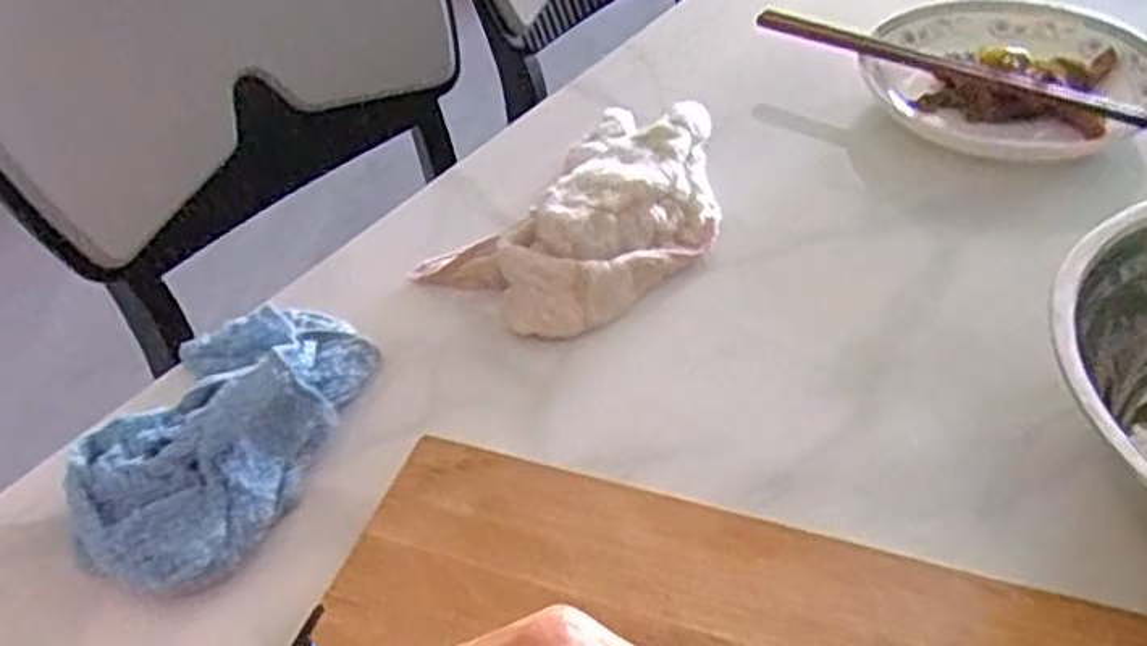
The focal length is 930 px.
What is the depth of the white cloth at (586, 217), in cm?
49.7
